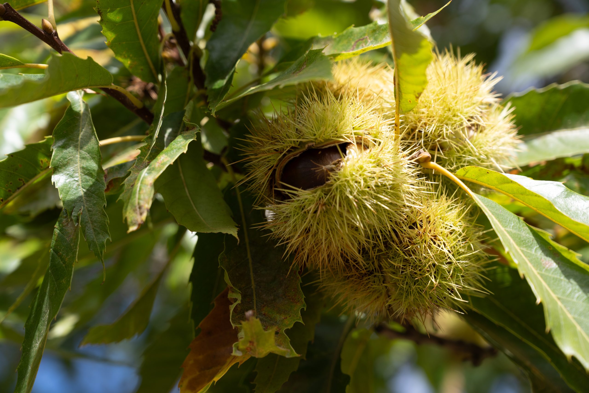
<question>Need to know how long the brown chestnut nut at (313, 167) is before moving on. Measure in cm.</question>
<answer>2.9</answer>
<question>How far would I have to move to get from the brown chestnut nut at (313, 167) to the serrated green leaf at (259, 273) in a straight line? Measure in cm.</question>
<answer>4.4</answer>
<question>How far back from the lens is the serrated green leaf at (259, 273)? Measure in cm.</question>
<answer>18.7</answer>
